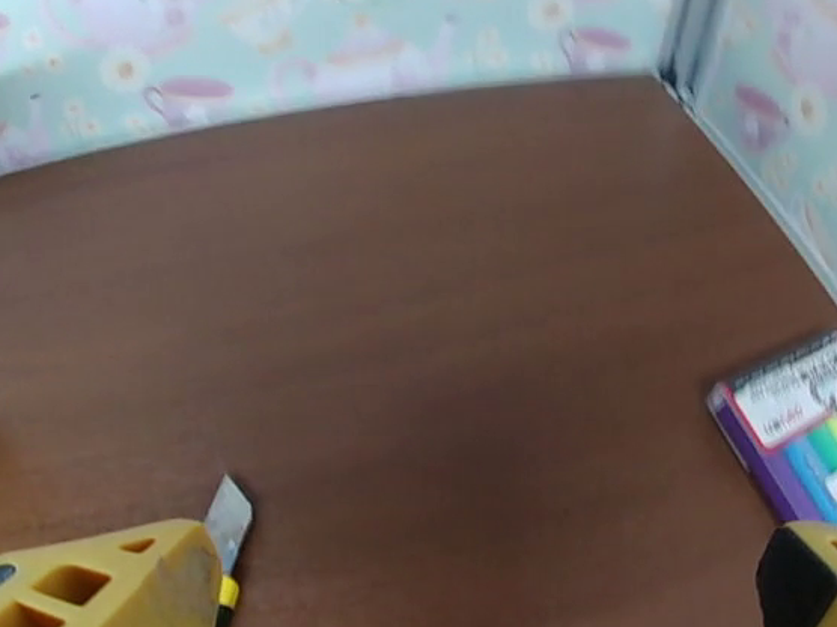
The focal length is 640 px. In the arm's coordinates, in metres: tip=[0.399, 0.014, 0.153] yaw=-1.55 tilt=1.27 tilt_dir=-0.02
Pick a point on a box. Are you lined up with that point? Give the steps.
Box: pixel (810, 418)
Where the gripper would land, going straight down: below the picture
Error right in the picture ≈ 0.152 m
Error up in the picture ≈ 0.096 m
Picture right, in the arm's axes = (cos(yaw), sin(yaw)) = (cos(-1.55), sin(-1.55)) = (0.021, -1.000)
Picture up, in the arm's axes = (-sin(yaw), cos(yaw)) = (1.000, 0.021)
Move = error right · picture right + error up · picture up = 0.152 · (0.021, -1.000) + 0.096 · (1.000, 0.021) = (0.099, -0.150) m
Target = tip + move = (0.399, 0.014) + (0.099, -0.150) = (0.498, -0.136) m
Distance to move = √(0.099² + (-0.150)²) = 0.180 m
Lined up (within 0.02 m)? 0.180 ≥ 0.02, so no
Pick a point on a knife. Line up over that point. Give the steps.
Knife: pixel (229, 517)
Where the gripper would land, going straight down: below the picture
Error right in the picture ≈ -0.096 m
Error up in the picture ≈ 0.047 m
Picture right, in the arm's axes = (cos(yaw), sin(yaw)) = (cos(-1.55), sin(-1.55)) = (0.021, -1.000)
Picture up, in the arm's axes = (-sin(yaw), cos(yaw)) = (1.000, 0.021)
Move = error right · picture right + error up · picture up = -0.096 · (0.021, -1.000) + 0.047 · (1.000, 0.021) = (0.045, 0.097) m
Target = tip + move = (0.399, 0.014) + (0.045, 0.097) = (0.444, 0.111) m
Distance to move = √(0.045² + 0.097²) = 0.107 m
Lined up before moving (within 0.02 m)? 0.107 ≥ 0.02, so no
